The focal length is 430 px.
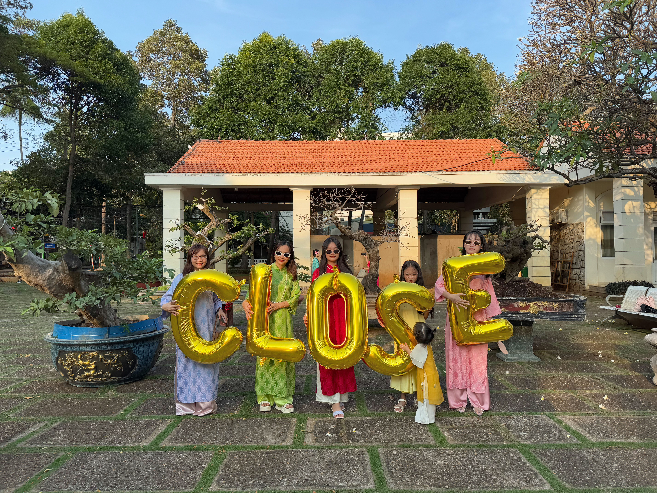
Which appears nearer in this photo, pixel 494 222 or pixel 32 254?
pixel 32 254

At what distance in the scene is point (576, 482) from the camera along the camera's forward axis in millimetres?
2500

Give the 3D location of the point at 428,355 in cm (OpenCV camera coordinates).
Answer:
(82, 89, 351)

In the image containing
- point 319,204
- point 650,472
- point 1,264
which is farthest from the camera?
point 1,264

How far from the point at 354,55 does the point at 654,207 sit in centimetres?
1674

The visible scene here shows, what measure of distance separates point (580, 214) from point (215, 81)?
18659 mm

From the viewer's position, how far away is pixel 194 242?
777 centimetres

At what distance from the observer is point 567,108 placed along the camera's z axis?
5652 mm

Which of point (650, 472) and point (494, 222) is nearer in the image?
point (650, 472)

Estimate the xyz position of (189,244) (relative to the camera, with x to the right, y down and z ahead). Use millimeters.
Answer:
(-3079, -52, 9500)

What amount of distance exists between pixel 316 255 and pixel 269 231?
7.90 ft

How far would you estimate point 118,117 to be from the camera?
68.2 ft

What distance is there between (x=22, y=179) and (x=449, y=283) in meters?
22.8

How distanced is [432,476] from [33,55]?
71.9 feet

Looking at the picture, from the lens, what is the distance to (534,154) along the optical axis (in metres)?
6.32

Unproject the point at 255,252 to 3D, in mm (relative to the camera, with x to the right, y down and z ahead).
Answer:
(-4445, 372, 25938)

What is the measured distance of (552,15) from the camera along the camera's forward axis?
7289 mm

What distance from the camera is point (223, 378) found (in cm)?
469

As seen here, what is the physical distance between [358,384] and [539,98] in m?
6.93

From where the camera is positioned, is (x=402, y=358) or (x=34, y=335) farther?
(x=34, y=335)

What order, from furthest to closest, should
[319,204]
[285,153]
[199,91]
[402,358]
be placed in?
[199,91]
[285,153]
[319,204]
[402,358]

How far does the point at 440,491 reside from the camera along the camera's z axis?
7.92 feet

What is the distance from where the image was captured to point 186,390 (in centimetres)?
358
